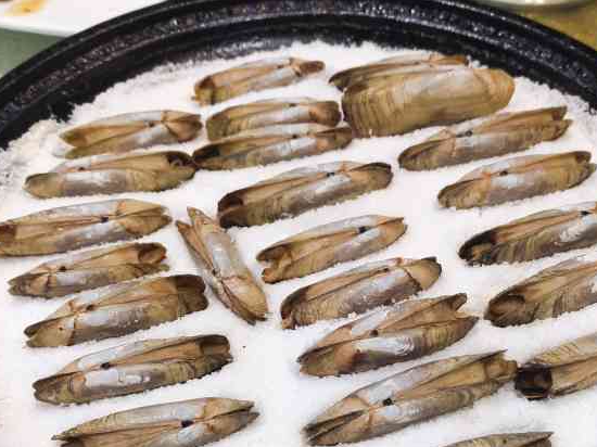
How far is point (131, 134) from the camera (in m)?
0.262
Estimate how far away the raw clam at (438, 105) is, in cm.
27.7
